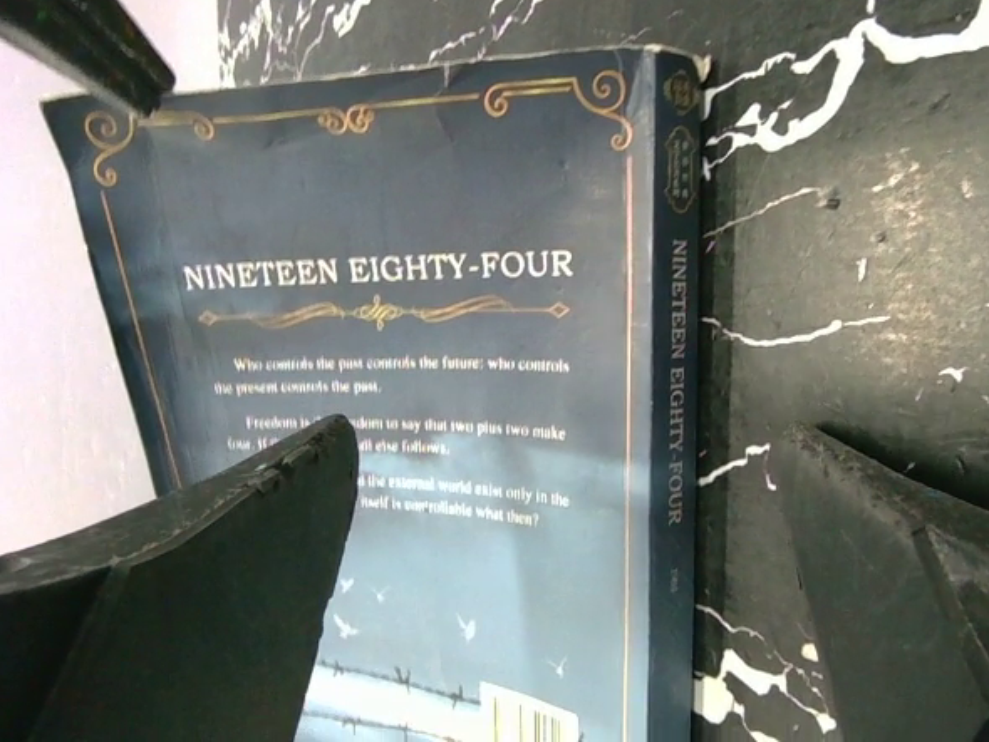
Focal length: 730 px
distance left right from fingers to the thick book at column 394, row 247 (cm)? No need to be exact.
4 cm left
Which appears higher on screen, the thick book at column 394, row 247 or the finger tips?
the thick book at column 394, row 247
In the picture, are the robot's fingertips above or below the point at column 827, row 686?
above
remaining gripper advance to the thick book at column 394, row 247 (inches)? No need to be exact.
2 in
